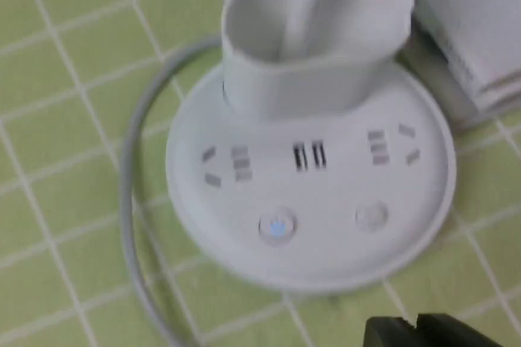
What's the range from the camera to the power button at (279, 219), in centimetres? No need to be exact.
24 centimetres

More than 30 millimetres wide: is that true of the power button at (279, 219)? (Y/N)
N

